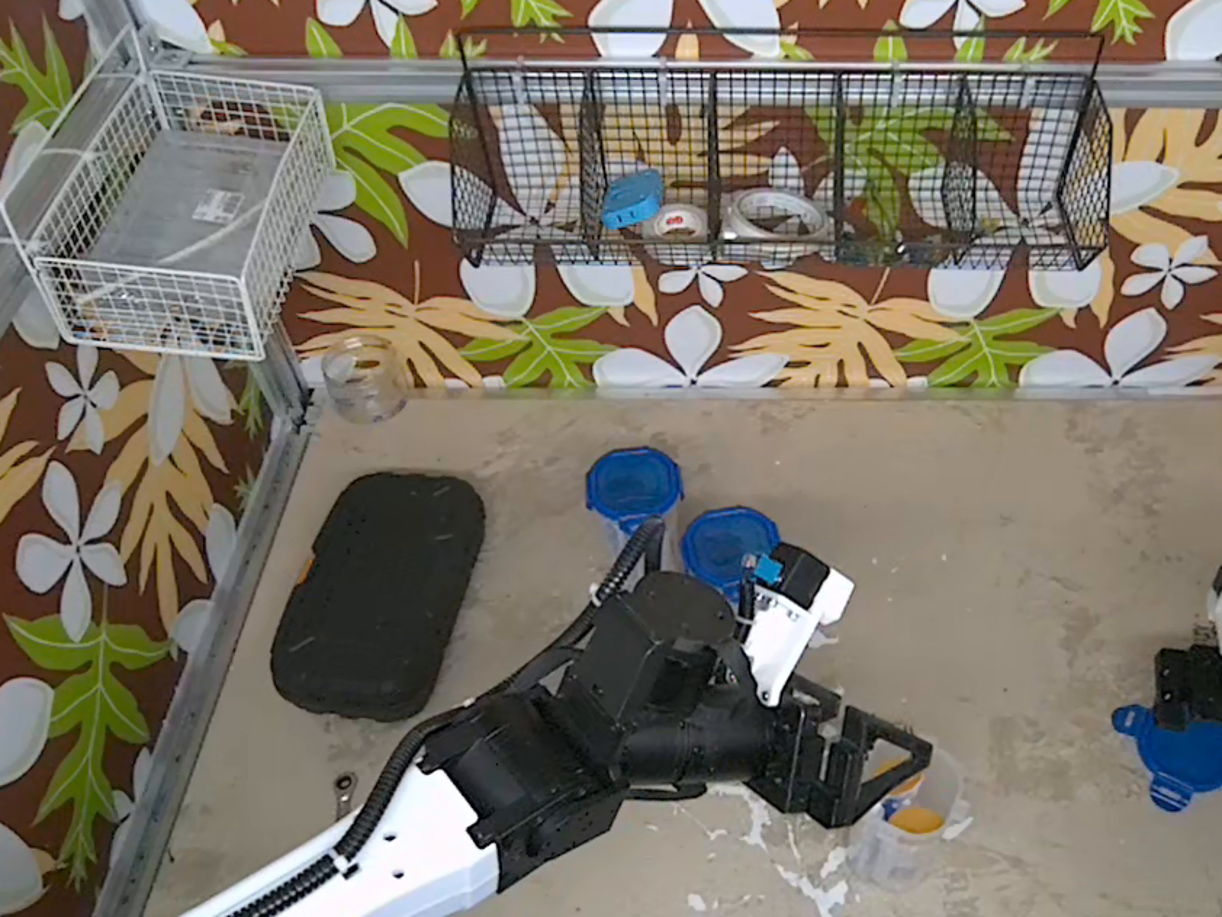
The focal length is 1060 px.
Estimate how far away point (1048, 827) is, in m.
0.91
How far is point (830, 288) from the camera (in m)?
1.16
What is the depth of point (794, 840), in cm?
90.3
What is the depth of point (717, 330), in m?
1.21
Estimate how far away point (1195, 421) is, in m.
1.23
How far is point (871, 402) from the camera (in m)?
1.25
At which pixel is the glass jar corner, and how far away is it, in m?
(369, 380), 1.243 m
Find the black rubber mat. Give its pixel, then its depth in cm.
(366, 623), 96.4 cm
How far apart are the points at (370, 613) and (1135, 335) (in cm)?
87.2
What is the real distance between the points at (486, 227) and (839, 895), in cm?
67.1
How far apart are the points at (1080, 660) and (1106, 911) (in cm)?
23.3
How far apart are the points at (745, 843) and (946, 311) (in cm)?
61.5
